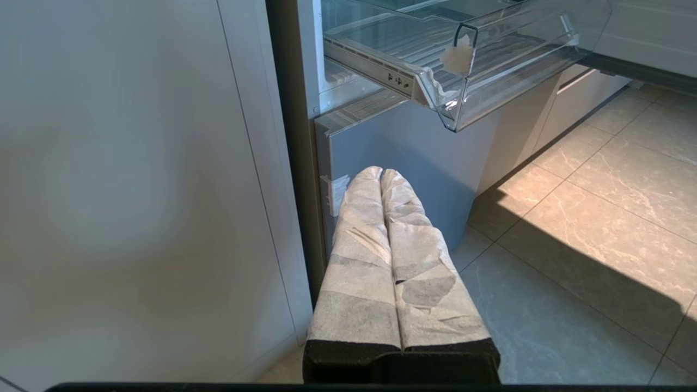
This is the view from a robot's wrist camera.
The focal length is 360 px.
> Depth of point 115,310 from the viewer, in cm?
Depth: 57.7 cm.
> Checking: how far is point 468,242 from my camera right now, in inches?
Depth: 56.3 in.
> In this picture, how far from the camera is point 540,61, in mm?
About 629 mm.
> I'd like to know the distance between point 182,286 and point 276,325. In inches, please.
Straight line: 14.2 in.
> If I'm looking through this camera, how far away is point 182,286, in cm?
64.8 cm or so.
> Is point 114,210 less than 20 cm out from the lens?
no
